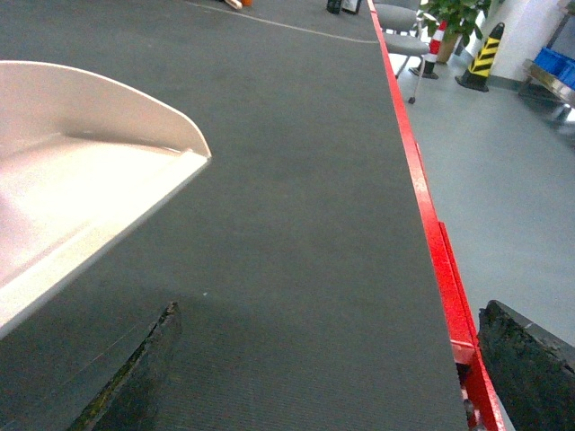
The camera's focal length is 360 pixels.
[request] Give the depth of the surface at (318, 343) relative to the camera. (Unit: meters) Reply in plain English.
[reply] From where the picture was taken, the surface at (318, 343) is about 0.377m away.
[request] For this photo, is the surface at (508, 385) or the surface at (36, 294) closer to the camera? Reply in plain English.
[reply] From the camera's viewpoint, the closer of the surface at (508, 385) and the surface at (36, 294) is the surface at (508, 385).
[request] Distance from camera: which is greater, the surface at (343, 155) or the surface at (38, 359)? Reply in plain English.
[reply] Out of the surface at (343, 155) and the surface at (38, 359), the one further from the camera is the surface at (343, 155).
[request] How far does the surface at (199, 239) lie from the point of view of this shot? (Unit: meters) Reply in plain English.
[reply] From the lens, the surface at (199, 239) is about 0.458m away.
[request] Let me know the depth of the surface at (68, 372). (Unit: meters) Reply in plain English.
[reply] In this image, the depth of the surface at (68, 372) is roughly 0.315m.
